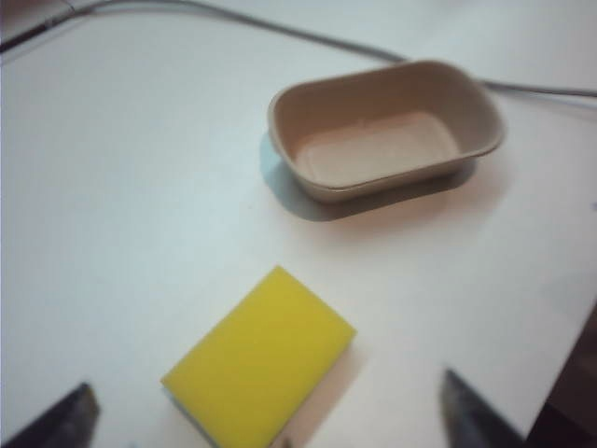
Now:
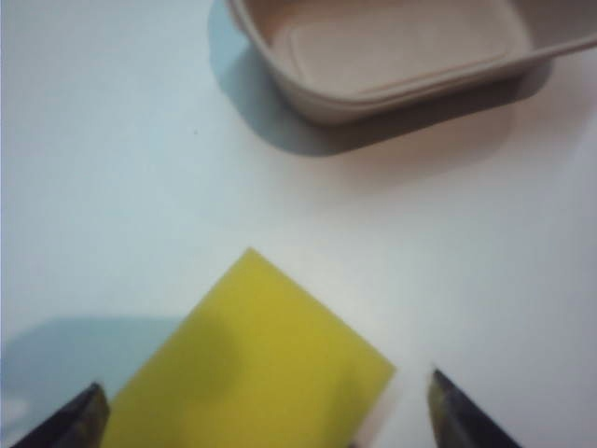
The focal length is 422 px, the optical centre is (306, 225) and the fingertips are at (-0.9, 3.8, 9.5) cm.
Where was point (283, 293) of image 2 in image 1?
[293, 288]
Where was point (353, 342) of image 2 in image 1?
[331, 315]
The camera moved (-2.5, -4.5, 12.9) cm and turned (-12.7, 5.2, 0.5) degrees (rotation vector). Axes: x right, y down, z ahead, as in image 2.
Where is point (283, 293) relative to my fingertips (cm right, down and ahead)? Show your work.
Match in image 1: (293, 288)
Lens distortion: small
Corrected for the turn = (293, 288) rotated by (12.7, -5.2, -0.5) degrees = (255, 194)
Disparity in y = 194 − 293 = -99 px
Pixels from centre = 194 − 225 = -31 px
Depth = (focal length × move down − pixels from centre × move ahead) ÷ disparity = (422 × (-4.5) − (-31) × 12.9) ÷ (-99) = (-1899 − (-399.9)) ÷ (-99) = -1499.1 ÷ (-99) = 15.1 cm
Right of the camera = (x − centre x) × depth ÷ focal length = (283 − 306) × 15.1 ÷ 422 = -0.8 cm
Down from the camera = (y − centre y) × depth ÷ focal length = (293 − 225) × 15.1 ÷ 422 = 2.4 cm
From the fingertips = (right, down, depth) − fingertips = (-0.8, 2.4, 15.1) − (-0.9, 3.8, 9.5) = (0.1, -1.4, 5.6) cm
Between the fingers? no
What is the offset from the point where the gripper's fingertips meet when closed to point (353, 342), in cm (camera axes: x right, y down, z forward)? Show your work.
Match in image 1: (331, 315)
Lens distortion: small
Corrected for the turn = (331, 315) rotated by (12.7, -5.2, -0.5) degrees = (293, 220)
Disparity in y = 220 − 342 = -122 px
Pixels from centre = 220 − 225 = -5 px
Depth = (focal length × move down − pixels from centre × move ahead) ÷ disparity = (422 × (-4.5) − (-5) × 12.9) ÷ (-122) = (-1899 − (-64.5)) ÷ (-122) = -1834.5 ÷ (-122) = 15.0 cm
Right of the camera = (x − centre x) × depth ÷ focal length = (353 − 306) × 15.0 ÷ 422 = 1.7 cm
Down from the camera = (y − centre y) × depth ÷ focal length = (342 − 225) × 15.0 ÷ 422 = 4.2 cm
From the fingertips = (right, down, depth) − fingertips = (1.7, 4.2, 15.0) − (-0.9, 3.8, 9.5) = (2.6, 0.4, 5.5) cm
Between the fingers? no
